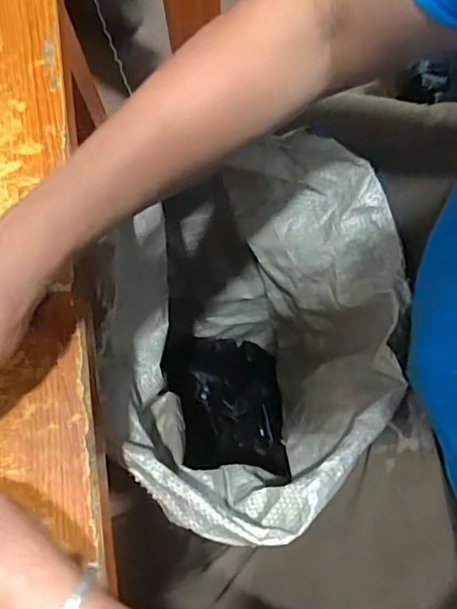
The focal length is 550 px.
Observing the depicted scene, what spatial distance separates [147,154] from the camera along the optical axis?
0.301 m

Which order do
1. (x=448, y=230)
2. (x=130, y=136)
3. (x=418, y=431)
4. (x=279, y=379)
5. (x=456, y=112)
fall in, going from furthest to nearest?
(x=279, y=379)
(x=456, y=112)
(x=418, y=431)
(x=448, y=230)
(x=130, y=136)

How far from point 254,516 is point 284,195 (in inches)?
12.07

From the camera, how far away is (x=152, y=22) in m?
1.201

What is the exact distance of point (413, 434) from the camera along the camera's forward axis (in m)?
0.462

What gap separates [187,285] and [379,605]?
1.532 feet

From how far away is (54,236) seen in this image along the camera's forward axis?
290 millimetres

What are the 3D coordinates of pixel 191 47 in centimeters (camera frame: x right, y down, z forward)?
(-2.1, -14.8, 31.8)

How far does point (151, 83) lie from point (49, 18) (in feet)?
0.645

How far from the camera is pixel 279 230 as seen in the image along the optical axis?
21.72 inches

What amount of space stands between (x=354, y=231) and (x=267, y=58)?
8.93 inches

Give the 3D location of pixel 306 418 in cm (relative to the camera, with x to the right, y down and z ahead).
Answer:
(7.7, 11.3, 53.9)

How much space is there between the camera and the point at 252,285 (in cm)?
75.9

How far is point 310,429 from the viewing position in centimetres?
52.1

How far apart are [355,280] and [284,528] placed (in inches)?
9.22

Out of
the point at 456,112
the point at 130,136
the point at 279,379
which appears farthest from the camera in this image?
the point at 279,379

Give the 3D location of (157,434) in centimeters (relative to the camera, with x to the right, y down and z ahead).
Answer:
(-7.3, 13.5, 56.3)

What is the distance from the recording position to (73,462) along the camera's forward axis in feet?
1.172

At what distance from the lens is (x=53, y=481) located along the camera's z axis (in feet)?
1.160

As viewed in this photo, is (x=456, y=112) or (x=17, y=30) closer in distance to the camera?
(x=17, y=30)

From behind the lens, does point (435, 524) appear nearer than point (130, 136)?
No

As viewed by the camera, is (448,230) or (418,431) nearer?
(448,230)

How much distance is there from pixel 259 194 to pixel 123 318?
0.189 meters
